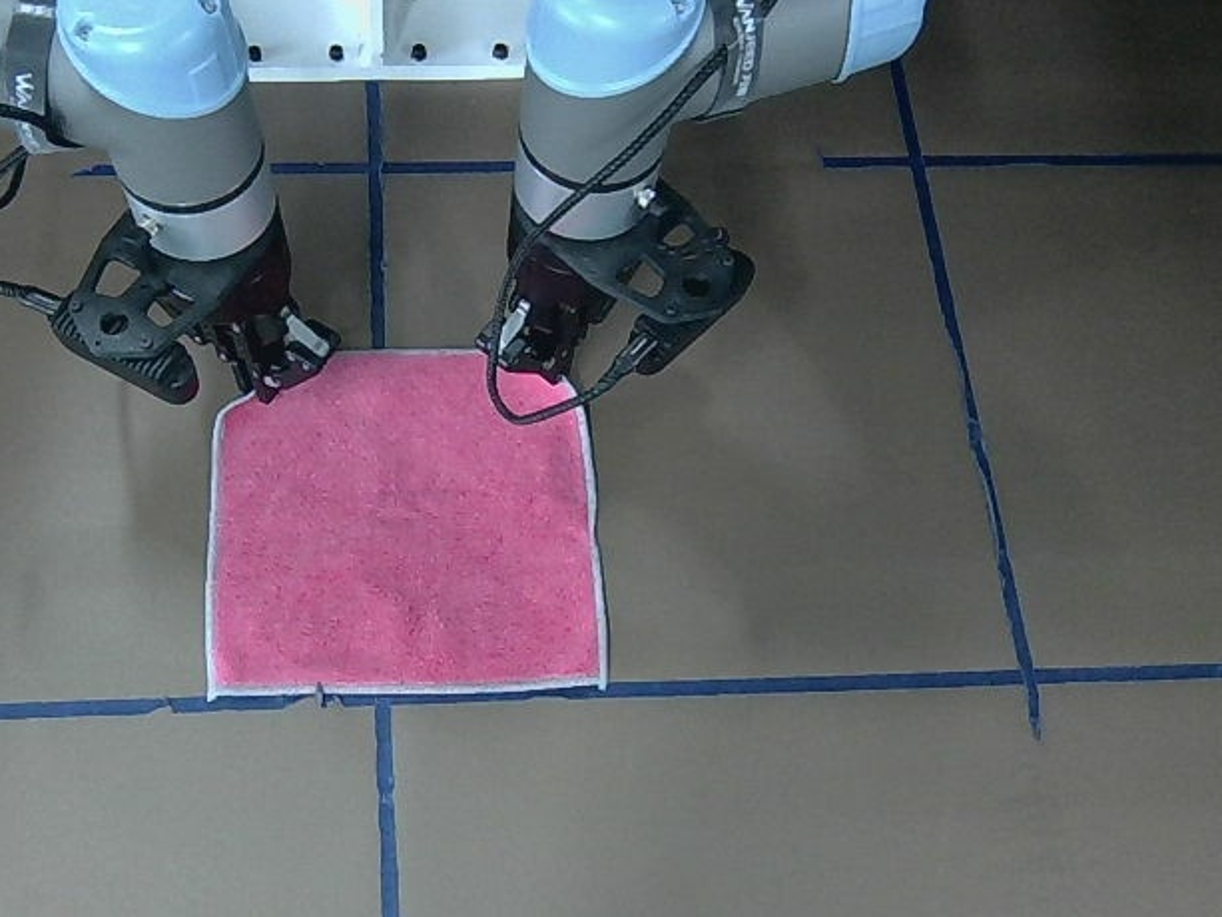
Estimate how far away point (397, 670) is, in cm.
84.0
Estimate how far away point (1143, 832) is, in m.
0.817
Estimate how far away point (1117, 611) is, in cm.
87.9
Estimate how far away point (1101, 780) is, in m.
0.832
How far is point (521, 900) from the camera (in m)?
0.785
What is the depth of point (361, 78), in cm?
102.3
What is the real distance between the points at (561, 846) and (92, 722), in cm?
28.5
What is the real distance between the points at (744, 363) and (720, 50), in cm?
33.9
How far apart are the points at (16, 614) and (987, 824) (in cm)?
59.6
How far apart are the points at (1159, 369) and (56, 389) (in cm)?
75.1
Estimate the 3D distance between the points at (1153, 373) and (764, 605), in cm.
33.5
